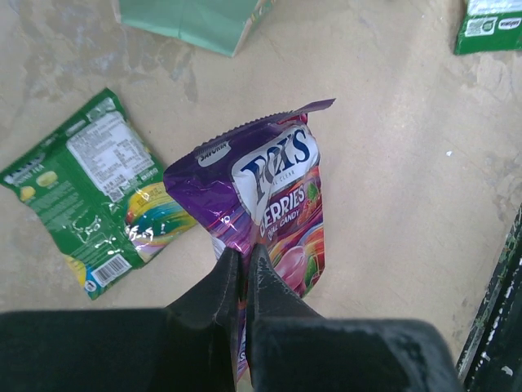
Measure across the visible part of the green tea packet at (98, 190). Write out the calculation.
Real size ≈ 14.8 cm
Opposite edges: (53, 132), (151, 258)
Apparent size = √((151 − 53)² + (258 − 132)²) = 160 px
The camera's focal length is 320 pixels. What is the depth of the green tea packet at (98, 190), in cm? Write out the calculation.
Distance = focal length × real size ÷ apparent size = 320 × 14.8 ÷ 160 = 29.6 cm
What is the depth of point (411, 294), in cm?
33.9
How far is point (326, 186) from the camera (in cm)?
32.9
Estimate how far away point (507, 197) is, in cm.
34.0
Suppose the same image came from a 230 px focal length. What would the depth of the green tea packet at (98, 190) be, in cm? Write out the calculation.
Distance = focal length × real size ÷ apparent size = 230 × 14.8 ÷ 160 = 21.3 cm
